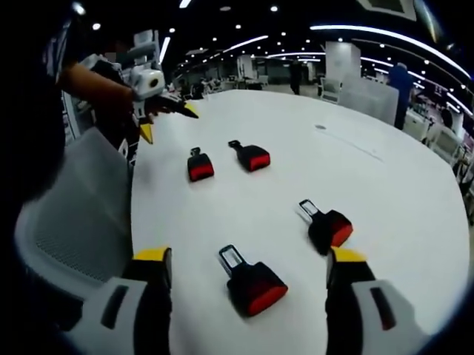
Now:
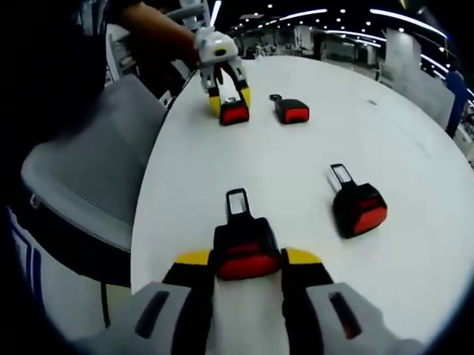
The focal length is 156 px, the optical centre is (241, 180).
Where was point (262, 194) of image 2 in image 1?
[249, 243]
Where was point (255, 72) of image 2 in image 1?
[206, 117]
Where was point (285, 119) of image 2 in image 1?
[250, 167]
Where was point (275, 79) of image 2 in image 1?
[227, 121]
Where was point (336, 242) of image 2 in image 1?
[321, 263]
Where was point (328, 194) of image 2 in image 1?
[302, 227]
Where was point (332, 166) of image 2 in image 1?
[300, 204]
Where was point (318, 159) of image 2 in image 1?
[286, 199]
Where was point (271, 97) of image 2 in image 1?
[230, 144]
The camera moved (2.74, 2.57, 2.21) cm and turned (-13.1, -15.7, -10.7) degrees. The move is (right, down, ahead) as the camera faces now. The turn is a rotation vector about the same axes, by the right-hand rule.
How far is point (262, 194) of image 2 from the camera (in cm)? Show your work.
Same point in image 1: (249, 243)
Lens distortion: small
Corrected for the turn = (249, 243) rotated by (13.1, 15.7, 10.7) degrees = (283, 210)
Parallax in x = 283 − 262 = 21 px
Pixels from centre = 283 − 241 = 42 px
Depth = (focal length × move right − pixels from centre × move ahead) ÷ parallax = (156 × 2.74 − 42 × 2.21) ÷ 21 = (427.44 − 92.82) ÷ 21 = 334.62 ÷ 21 = 15.9 cm
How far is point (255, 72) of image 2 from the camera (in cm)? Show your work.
Same point in image 1: (206, 117)
Lens distortion: too large to triangulate
Depth by eye ≈ 60.3 cm
